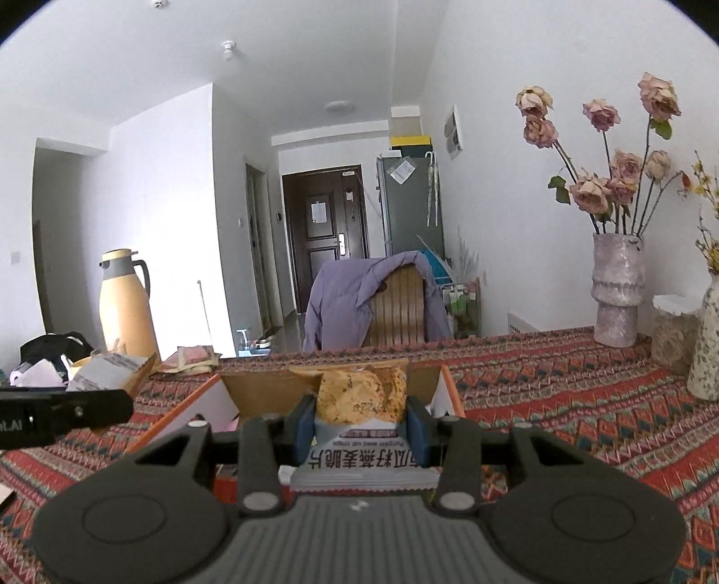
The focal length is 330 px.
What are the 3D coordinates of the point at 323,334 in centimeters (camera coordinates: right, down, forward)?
(-14.8, 4.1, 133.2)

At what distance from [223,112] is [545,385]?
3.483 meters

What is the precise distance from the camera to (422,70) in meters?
2.421

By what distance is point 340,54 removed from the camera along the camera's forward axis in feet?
7.289

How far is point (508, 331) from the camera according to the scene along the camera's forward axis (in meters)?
1.614

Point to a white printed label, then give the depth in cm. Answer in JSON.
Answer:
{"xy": [359, 456], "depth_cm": 12.0}

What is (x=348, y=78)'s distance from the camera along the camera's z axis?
2.708 m

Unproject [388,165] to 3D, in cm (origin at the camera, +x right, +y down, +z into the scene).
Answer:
(26.8, -151.4, 292.3)

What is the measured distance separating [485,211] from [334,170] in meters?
3.429

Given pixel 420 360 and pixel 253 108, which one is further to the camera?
pixel 253 108

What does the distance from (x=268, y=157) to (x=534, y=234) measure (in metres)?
4.003

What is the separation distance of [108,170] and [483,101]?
3.486 m

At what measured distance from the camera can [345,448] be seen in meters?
0.120

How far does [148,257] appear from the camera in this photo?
2.690m

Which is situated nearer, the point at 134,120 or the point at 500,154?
the point at 500,154

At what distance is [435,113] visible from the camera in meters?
2.514

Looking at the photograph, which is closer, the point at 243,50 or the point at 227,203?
the point at 243,50

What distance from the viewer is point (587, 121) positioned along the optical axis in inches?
25.77
